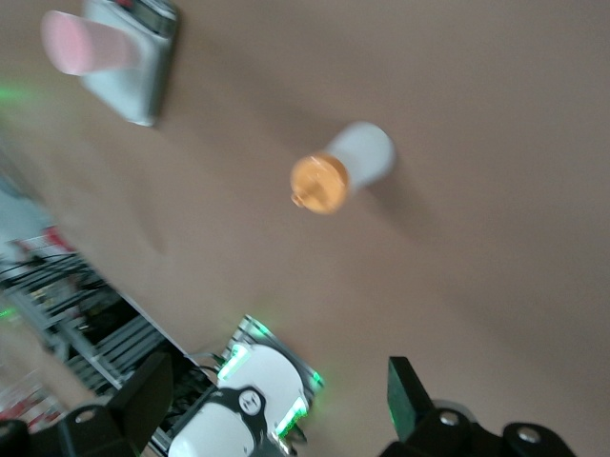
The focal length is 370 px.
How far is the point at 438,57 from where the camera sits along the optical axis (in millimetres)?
402

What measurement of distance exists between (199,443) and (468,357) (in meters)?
0.413

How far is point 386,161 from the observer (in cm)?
45.7

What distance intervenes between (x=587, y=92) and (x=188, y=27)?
513mm

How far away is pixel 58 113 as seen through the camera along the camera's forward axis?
769mm

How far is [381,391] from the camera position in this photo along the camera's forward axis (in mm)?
628

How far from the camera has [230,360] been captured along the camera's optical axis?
69.6 centimetres

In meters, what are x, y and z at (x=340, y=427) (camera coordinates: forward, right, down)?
(0.714, 0.065, 0.386)

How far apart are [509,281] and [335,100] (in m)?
0.316

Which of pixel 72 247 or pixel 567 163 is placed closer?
pixel 567 163

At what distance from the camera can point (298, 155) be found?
1.744ft

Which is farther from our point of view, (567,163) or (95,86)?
(95,86)

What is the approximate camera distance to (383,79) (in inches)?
17.24

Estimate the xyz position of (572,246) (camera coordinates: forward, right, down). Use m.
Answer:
(0.409, 0.297, 0.018)

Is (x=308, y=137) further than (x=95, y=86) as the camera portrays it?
No

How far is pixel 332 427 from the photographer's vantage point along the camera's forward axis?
725 mm

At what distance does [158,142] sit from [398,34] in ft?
1.468

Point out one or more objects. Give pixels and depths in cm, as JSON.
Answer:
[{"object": "cup", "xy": [81, 44], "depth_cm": 48.9}]
